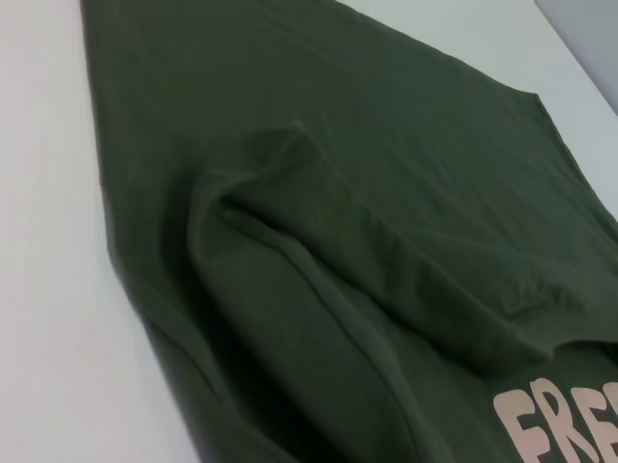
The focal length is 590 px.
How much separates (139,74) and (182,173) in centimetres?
6.1

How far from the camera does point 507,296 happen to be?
0.366m

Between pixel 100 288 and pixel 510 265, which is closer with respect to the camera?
pixel 100 288

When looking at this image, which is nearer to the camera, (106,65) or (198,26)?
(106,65)

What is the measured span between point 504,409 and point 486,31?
0.576 meters

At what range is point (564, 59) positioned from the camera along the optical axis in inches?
36.23

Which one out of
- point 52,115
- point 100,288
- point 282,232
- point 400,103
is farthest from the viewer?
point 400,103

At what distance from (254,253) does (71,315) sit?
0.084 meters

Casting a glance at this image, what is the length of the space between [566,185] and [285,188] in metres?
0.381

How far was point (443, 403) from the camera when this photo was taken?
273mm

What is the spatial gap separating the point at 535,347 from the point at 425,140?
17.3 centimetres

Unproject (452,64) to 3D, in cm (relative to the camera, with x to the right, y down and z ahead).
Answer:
(14.7, -16.9, 58.3)

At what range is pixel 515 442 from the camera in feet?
0.951

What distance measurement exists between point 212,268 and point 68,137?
77 mm

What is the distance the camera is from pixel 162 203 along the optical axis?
24.4 cm

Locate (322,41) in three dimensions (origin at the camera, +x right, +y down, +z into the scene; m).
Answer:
(0.014, -0.143, 0.435)

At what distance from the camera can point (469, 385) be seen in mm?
297

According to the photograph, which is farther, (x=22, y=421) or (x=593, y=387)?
(x=593, y=387)

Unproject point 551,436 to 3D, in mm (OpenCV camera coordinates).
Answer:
(130, 106, 311)

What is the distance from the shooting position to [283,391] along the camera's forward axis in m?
0.224

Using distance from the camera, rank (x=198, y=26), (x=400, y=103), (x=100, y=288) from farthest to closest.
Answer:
(x=400, y=103) > (x=198, y=26) > (x=100, y=288)

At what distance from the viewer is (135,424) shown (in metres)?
0.184

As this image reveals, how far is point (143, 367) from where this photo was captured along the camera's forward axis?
0.643ft
